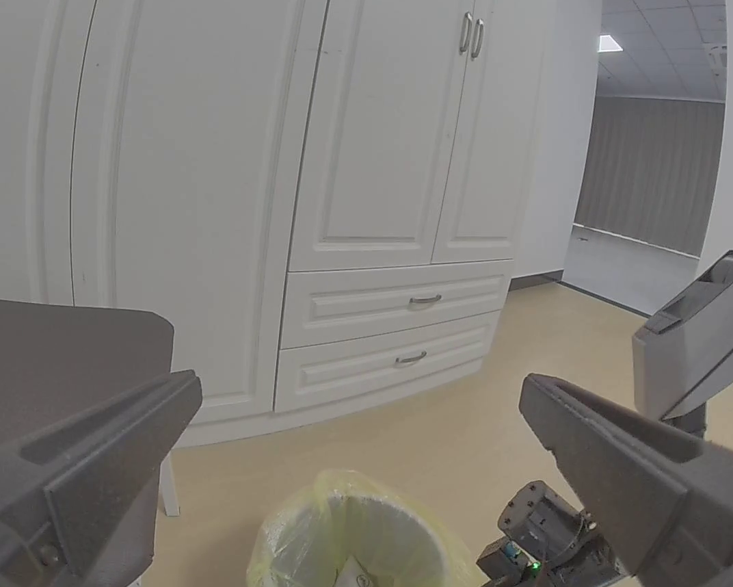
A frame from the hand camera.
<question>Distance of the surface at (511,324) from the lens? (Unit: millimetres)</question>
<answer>1767mm.</answer>
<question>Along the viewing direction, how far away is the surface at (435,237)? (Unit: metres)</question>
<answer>0.904m.</answer>
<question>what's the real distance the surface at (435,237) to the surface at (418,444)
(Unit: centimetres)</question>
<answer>54.9cm.</answer>
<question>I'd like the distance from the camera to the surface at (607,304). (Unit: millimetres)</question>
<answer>2250mm.</answer>
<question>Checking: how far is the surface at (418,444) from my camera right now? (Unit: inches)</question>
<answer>37.1in.</answer>
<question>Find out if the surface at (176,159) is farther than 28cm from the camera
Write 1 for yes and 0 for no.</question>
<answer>1</answer>
